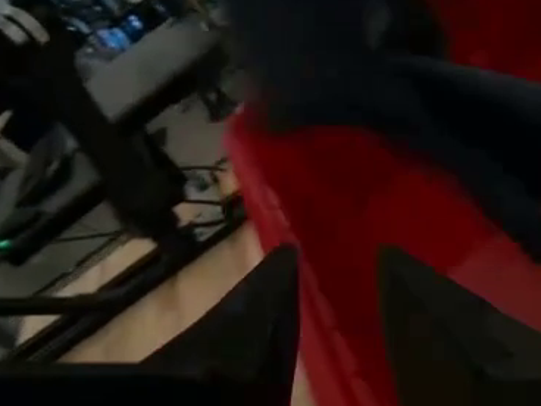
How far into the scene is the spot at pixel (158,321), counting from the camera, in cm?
about 68.1 cm
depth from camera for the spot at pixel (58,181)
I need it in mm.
about 1137 mm
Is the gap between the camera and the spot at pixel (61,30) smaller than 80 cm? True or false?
true
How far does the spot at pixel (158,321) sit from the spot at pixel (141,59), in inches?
about 31.9 in
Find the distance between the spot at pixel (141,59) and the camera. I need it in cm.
about 125.5 cm
